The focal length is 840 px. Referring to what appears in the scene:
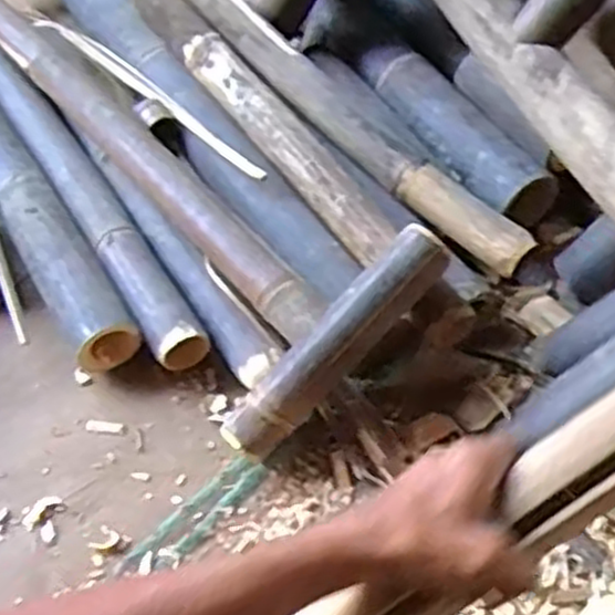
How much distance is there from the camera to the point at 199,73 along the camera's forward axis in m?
1.03

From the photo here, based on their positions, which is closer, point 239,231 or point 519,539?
point 519,539

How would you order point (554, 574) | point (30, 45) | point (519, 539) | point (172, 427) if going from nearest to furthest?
point (519, 539), point (554, 574), point (172, 427), point (30, 45)

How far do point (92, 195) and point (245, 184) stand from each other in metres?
0.17

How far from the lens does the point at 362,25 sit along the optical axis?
116.3 cm

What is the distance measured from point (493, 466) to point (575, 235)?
0.53 meters

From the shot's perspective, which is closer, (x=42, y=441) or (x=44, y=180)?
(x=42, y=441)

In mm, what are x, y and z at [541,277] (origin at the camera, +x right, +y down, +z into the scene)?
(261, -31, 1000)

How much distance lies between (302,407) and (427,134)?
0.40m

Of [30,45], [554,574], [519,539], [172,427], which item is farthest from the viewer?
[30,45]

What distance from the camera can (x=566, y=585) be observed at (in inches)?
30.01

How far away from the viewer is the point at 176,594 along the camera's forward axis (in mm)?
422

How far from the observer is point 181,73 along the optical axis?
1039 millimetres

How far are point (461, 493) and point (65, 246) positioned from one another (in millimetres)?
556

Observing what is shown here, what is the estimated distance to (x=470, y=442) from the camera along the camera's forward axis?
514 mm

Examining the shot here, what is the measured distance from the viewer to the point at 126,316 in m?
0.86

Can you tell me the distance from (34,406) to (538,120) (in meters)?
0.56

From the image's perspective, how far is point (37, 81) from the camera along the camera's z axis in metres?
1.05

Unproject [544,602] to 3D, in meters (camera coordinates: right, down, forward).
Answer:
(0.210, 0.263, 0.754)

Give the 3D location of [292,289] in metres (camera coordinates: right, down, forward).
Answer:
(-0.016, -0.016, 0.829)

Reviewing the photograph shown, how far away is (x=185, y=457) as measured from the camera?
2.704 ft

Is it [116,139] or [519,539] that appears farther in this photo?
[116,139]

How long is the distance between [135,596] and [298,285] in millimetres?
461
